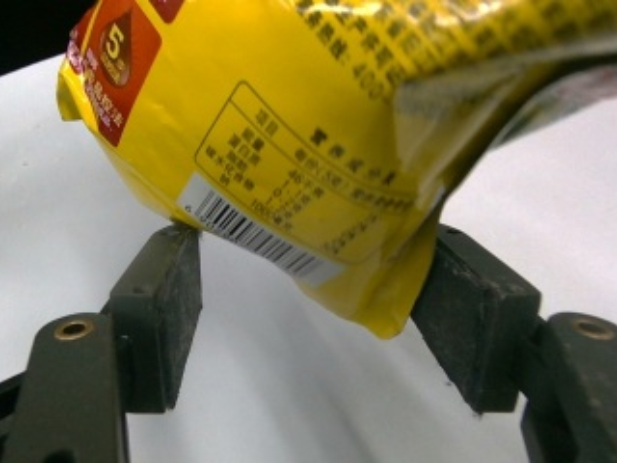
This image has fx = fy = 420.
<question>What's the z-distance of the spot at (548, 191) from the camera? Answer in inches. Number only.</question>
<answer>7.6</answer>
<question>Pick the farther one: the spot at (245, 346) or the spot at (444, 180).</question>
<answer>spot at (245, 346)</answer>
<question>Compute the depth of the spot at (166, 377) in camera coordinates. Answer in inches. Number only.</question>
<answer>2.8</answer>
<question>the depth at the spot at (170, 388)? Answer in inches. Number only.</question>
<answer>2.9</answer>
<question>In this image, is the spot at (390, 217) over 2 inches away from the camera?</question>
<answer>Yes</answer>
<question>From where this photo was taken, how far away is the spot at (135, 130)? Answer in inches. Number only.</question>
<answer>2.9</answer>
